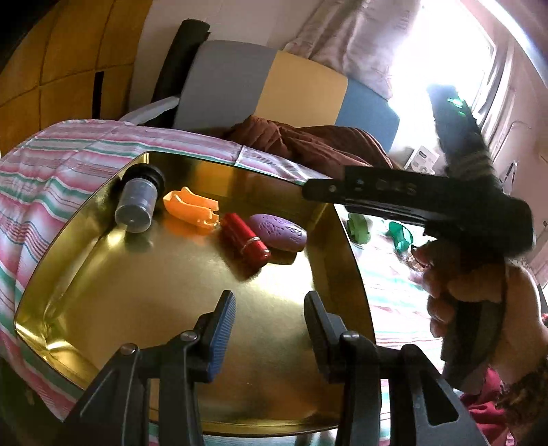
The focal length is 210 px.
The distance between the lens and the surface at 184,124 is 85 centimetres.
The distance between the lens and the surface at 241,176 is 27 centimetres.
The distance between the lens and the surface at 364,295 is 17 centimetres.
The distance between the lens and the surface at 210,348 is 7 centimetres.
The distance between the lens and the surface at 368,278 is 28 centimetres.
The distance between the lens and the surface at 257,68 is 73 centimetres.
